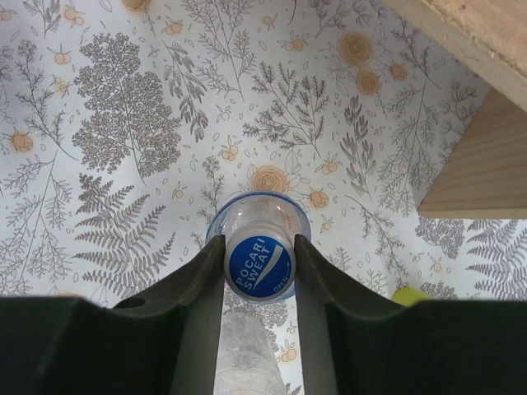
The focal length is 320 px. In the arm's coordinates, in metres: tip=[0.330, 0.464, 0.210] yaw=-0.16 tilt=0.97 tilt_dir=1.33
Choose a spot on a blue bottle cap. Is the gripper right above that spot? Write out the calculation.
Blue bottle cap: pixel (260, 263)
Going straight down, the gripper lands at: (260, 242)
Gap right in the image ≈ -0.003 m
Gap up in the image ≈ -0.008 m
Image right, in the arm's axes = (cos(yaw), sin(yaw)) = (cos(-0.16), sin(-0.16)) = (0.987, -0.159)
Image up, in the arm's axes = (-sin(yaw), cos(yaw)) = (0.159, 0.987)
Move = gap right × image right + gap up × image up = -0.003 × (0.987, -0.159) + (-0.008) × (0.159, 0.987) = (-0.004, -0.007) m
New position = tip + move = (0.330, 0.464) + (-0.004, -0.007) = (0.326, 0.457) m
Distance to move = √((-0.004)² + (-0.007)²) = 0.008 m
Lined up (within 0.02 m)? 0.008 < 0.02, so yes
